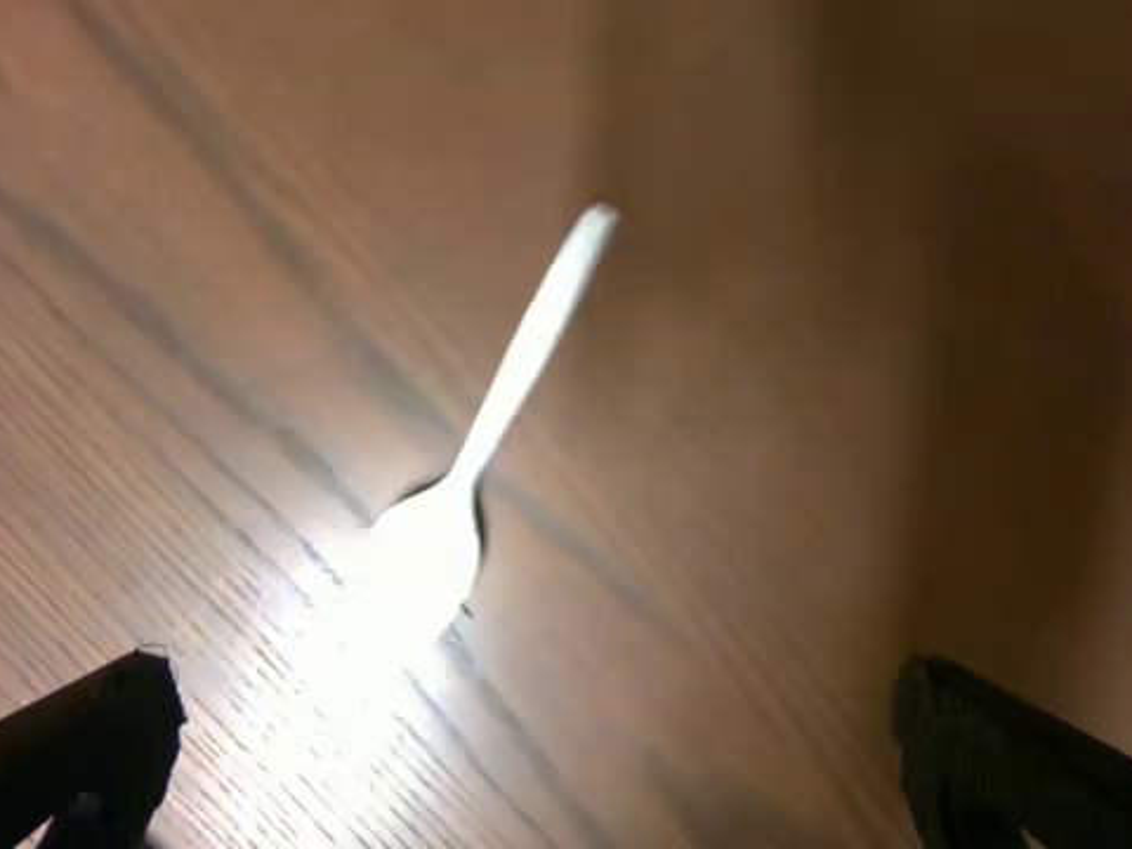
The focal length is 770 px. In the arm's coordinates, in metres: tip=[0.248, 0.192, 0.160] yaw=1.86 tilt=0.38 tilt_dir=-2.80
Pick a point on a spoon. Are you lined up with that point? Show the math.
Spoon: pixel (423, 534)
Where the gripper would land: (534, 485)
Gap right in the image ~ -0.037 m
Gap up in the image ~ -0.016 m
Image right, in the arm's axes = (cos(yaw), sin(yaw)) = (cos(1.86), sin(1.86)) = (-0.285, 0.958)
Image up, in the arm's axes = (-sin(yaw), cos(yaw)) = (-0.958, -0.285)
Move = gap right * image right + gap up * image up = -0.037 * (-0.285, 0.958) + (-0.016) * (-0.958, -0.285) = (0.026, -0.031) m
Target = tip + move = (0.248, 0.192) + (0.026, -0.031) = (0.274, 0.161) m
Length of the move = sqrt(0.026**2 + (-0.031)**2) = 0.040 m
Lined up (within 0.02 m)? 0.040 >= 0.02, so no
